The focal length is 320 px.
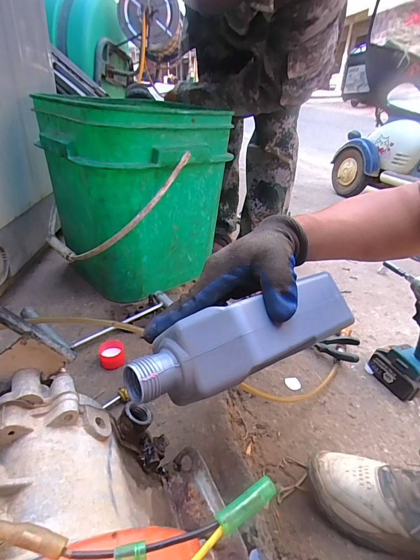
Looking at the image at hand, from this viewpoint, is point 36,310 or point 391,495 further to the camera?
point 36,310

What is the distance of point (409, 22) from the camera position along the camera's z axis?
6.701 feet

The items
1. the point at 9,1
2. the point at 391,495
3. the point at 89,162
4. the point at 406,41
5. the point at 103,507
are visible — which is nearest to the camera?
the point at 103,507

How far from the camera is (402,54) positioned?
1987 millimetres

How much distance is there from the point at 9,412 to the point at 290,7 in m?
0.63

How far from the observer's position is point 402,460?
54.9 centimetres

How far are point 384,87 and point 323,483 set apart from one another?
2.48m

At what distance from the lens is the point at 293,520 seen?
435mm

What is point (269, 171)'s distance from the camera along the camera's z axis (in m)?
0.86

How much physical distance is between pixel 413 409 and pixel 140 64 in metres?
2.23

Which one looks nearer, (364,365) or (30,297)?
(30,297)

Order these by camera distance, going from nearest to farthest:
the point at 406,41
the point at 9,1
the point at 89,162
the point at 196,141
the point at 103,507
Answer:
the point at 103,507
the point at 89,162
the point at 196,141
the point at 9,1
the point at 406,41

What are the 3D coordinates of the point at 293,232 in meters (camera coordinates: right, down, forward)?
(0.085, -0.048, 0.326)

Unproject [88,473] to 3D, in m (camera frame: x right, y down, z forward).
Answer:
(-0.066, 0.105, 0.174)

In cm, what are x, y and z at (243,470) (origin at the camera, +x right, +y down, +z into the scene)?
(3.8, 21.7, 36.3)

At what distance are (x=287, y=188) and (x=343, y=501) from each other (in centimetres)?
71.3

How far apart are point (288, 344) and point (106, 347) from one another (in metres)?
0.33

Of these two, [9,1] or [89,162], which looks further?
[9,1]

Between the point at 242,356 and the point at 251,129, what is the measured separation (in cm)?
90.3

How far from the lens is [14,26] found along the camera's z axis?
2.100 ft

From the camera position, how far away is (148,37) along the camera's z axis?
1.73 meters

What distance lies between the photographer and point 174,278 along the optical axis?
0.67 m

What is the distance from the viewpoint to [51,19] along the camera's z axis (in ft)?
4.65
